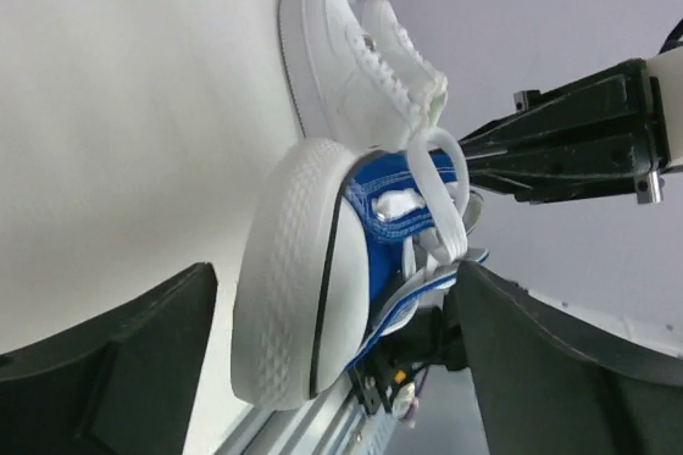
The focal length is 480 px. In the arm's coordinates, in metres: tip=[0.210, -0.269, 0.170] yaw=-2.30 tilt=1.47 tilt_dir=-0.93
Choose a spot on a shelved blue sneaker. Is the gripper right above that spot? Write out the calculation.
Shelved blue sneaker: at (320, 309)
Going straight down, the gripper lands at: (38, 330)
Gap right in the image ≈ -0.003 m
Gap up in the image ≈ -0.012 m (measured parallel to the ground, though from here the point appears above the landing spot)
Image right, in the arm's axes = (cos(yaw), sin(yaw)) = (cos(-2.30), sin(-2.30)) = (-0.666, -0.746)
Image up, in the arm's axes = (-sin(yaw), cos(yaw)) = (0.746, -0.666)
Move = gap right · image right + gap up · image up = -0.003 · (-0.666, -0.746) + (-0.012) · (0.746, -0.666) = (-0.007, 0.010) m
Goal = tip + move = (0.210, -0.269) + (-0.007, 0.010) = (0.203, -0.259) m
Length of the move = √((-0.007)² + 0.010²) = 0.012 m
Lined up (within 0.02 m)? 0.012 < 0.02, so yes
